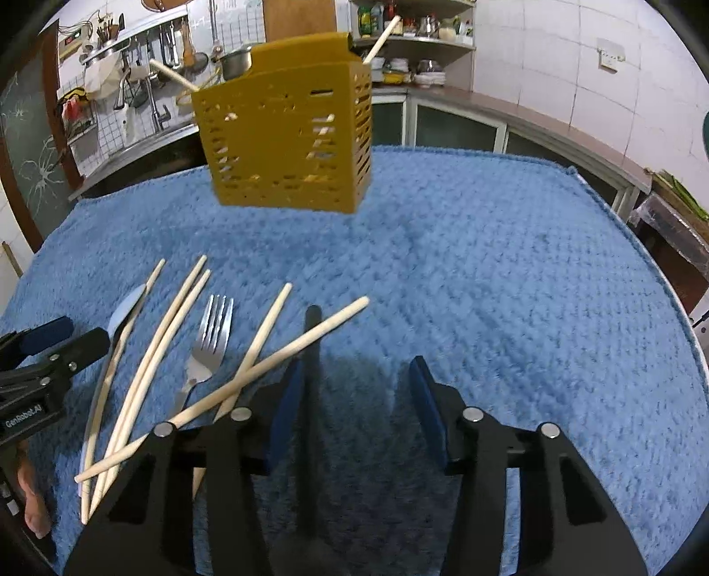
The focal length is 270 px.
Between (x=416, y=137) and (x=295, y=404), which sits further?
(x=416, y=137)

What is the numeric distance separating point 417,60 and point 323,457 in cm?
198.9

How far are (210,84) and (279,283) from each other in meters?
1.517

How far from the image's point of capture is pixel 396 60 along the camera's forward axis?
4.110 ft

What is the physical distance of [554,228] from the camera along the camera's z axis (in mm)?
221

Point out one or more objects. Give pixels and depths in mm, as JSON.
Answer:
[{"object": "black utensil", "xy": [312, 349], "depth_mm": 143}]

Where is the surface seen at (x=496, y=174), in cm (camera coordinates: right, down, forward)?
(18.4, -15.2, 30.0)

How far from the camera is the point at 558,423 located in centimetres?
10.3

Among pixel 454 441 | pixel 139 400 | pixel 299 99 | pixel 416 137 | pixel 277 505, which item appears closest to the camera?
pixel 454 441

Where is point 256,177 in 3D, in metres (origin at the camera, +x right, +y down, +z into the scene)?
(-0.092, -0.105, 0.226)

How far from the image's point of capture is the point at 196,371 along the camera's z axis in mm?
133

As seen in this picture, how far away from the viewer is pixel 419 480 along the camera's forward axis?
96mm

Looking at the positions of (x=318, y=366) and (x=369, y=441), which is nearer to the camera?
(x=369, y=441)

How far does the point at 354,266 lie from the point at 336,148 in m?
0.096

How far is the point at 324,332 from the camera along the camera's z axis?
0.147 metres

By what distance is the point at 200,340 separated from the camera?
0.147m

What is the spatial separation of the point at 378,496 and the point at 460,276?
0.469 feet

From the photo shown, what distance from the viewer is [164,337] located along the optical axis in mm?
142
